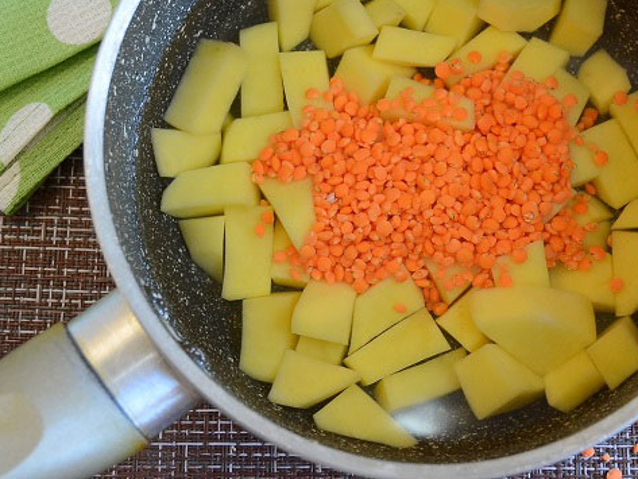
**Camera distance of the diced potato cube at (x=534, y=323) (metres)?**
0.327

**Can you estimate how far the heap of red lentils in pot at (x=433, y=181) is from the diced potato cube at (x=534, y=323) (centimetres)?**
4.8

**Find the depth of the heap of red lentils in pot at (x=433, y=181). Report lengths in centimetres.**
33.8

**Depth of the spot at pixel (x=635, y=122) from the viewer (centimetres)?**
35.0

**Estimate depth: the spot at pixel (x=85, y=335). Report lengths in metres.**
0.291

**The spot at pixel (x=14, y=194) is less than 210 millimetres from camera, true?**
no

